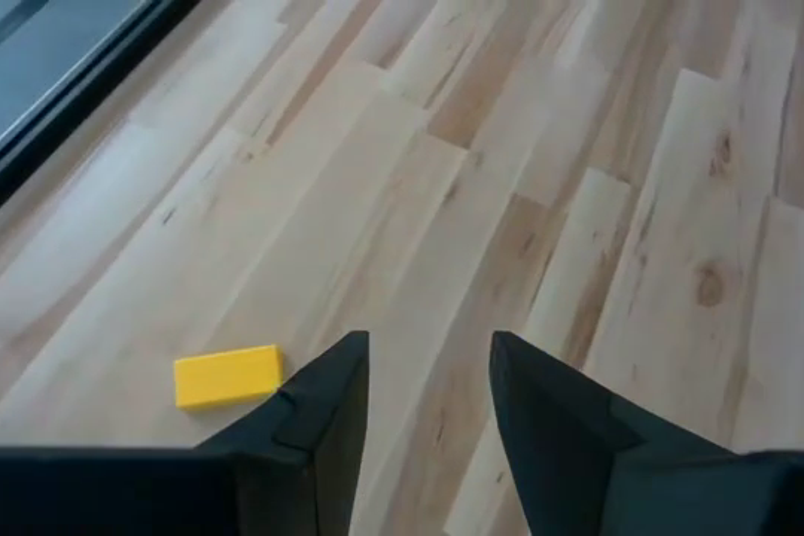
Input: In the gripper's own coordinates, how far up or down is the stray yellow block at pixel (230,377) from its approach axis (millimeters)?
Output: down 101 millimeters
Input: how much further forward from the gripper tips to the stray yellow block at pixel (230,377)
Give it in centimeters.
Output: 15.1 centimeters
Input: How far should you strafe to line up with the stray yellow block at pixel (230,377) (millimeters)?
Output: left 108 millimeters
